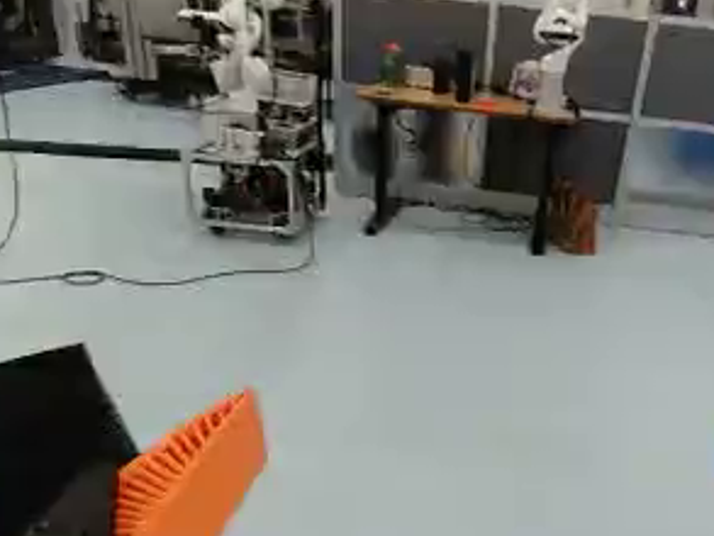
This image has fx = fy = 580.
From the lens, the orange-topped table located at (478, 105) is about 9.4 ft away.
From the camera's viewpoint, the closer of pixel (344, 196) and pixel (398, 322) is pixel (398, 322).
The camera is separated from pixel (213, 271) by 9.0 ft.
